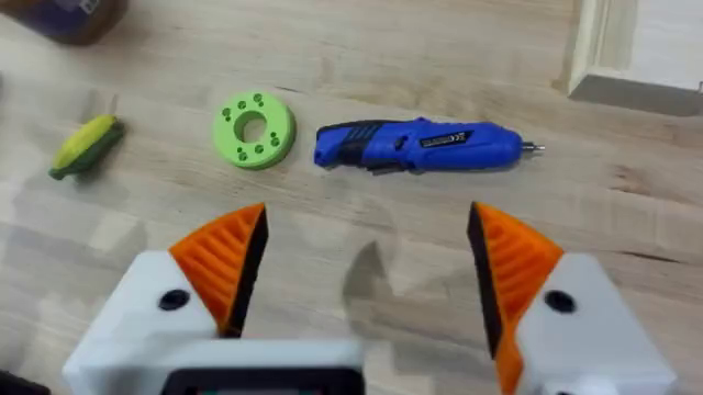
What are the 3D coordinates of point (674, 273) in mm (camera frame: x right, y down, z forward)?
(295, 77, 371)

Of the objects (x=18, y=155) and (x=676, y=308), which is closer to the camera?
(x=676, y=308)

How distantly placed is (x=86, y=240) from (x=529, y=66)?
533mm

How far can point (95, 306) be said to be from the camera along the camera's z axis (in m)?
0.441

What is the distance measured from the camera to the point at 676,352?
1.175 ft

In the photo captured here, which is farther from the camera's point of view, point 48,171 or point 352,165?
point 48,171

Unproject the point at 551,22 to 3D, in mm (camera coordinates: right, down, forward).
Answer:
(215, -186, 441)

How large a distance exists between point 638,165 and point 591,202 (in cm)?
6.0

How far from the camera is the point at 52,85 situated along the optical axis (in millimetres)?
512

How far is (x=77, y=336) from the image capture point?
437 millimetres

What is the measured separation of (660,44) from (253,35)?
1.393 feet

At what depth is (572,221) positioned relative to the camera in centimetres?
39.3

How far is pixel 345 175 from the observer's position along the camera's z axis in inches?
17.10

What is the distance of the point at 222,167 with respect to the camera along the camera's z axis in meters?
0.456

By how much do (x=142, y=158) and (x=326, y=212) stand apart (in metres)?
0.232

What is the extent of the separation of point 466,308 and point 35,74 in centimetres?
60.0

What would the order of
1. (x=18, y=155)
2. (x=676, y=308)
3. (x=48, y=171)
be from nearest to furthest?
(x=676, y=308) < (x=48, y=171) < (x=18, y=155)

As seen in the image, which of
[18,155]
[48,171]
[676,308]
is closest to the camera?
[676,308]

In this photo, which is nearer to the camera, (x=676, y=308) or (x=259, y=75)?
(x=676, y=308)

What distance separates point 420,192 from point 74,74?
0.461 meters

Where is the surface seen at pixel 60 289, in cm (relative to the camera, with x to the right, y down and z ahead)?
(-33.2, 11.0, 45.1)

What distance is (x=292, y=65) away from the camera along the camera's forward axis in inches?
18.57

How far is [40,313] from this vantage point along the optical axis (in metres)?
0.448
